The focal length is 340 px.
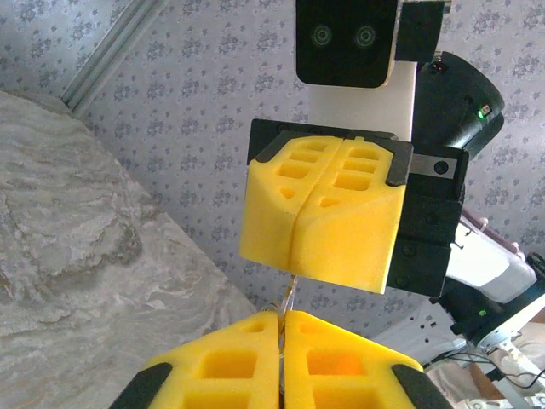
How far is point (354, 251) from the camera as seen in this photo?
3.65 inches

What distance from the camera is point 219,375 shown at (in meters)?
0.074

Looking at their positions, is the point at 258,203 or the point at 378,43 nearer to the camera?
the point at 258,203

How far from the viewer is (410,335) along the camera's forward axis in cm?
45.9

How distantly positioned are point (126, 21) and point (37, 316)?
0.644 metres

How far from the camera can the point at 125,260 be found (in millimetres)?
562

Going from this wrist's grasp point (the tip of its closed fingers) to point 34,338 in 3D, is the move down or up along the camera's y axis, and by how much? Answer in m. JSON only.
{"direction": "down", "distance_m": 0.115}

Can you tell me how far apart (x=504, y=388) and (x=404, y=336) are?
17.46 inches

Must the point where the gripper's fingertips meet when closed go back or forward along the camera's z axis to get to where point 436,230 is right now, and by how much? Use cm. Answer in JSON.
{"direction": "forward", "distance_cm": 5.4}

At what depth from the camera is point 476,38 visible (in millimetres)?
649

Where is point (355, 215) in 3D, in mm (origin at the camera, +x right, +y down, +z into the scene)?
(21, 3, 90)

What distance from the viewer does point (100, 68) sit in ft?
2.532

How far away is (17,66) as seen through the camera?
0.631 metres

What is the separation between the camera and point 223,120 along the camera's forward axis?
30.32 inches

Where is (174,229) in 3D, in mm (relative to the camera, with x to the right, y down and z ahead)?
(-227, 55, 744)

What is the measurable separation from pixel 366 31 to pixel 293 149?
0.060 m

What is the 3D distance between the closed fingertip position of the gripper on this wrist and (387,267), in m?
0.037

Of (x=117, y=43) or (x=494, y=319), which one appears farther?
(x=117, y=43)

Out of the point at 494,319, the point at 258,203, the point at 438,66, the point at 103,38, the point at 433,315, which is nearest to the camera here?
the point at 258,203

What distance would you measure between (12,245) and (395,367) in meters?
0.517

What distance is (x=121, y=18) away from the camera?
735 millimetres

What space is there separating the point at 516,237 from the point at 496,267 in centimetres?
44.7

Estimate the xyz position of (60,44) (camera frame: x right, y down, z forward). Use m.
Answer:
(-0.438, -0.324, 0.667)

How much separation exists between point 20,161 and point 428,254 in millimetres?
628

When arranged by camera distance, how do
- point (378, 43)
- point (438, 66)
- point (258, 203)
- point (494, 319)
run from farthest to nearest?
point (494, 319), point (438, 66), point (378, 43), point (258, 203)

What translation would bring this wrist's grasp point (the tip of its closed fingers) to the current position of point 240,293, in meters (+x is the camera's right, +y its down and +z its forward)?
(-0.084, 0.167, 0.670)

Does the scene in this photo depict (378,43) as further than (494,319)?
No
